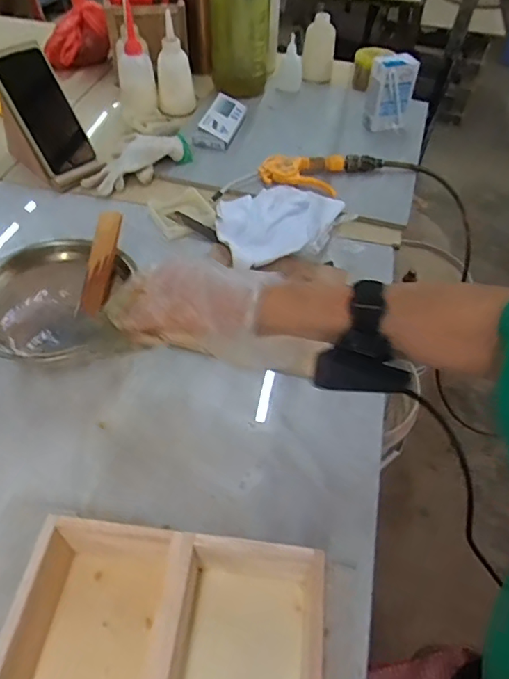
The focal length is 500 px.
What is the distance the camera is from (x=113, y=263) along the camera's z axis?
0.566m

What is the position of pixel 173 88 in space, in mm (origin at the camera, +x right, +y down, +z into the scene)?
(-147, -455, 900)

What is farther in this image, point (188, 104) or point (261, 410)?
point (188, 104)

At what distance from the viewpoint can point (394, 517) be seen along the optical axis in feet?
3.922

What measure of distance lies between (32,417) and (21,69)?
1.669 ft

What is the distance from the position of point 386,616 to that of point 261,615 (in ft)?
2.630

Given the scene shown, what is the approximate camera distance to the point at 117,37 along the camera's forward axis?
0.908 metres

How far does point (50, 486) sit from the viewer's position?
1.465ft

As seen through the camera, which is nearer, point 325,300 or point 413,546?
point 325,300

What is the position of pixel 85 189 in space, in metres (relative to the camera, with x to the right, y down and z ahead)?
(-0.256, -0.226, 0.751)

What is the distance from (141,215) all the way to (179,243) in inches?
3.05

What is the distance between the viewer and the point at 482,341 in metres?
0.372

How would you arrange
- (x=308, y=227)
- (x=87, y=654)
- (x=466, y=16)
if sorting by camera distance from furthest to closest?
(x=466, y=16)
(x=308, y=227)
(x=87, y=654)

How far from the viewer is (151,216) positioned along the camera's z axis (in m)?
0.698

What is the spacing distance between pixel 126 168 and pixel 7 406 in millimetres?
406

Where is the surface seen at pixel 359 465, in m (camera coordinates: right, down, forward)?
(0.101, 0.121, 0.475)

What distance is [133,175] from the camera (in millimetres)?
756

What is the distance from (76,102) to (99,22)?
167 millimetres

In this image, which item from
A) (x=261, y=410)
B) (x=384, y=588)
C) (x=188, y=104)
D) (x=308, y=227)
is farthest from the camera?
(x=384, y=588)

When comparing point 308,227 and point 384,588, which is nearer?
point 308,227

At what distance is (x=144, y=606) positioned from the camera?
37.5 centimetres

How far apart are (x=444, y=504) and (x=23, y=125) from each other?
1.190 metres

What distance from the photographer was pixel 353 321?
0.388 m
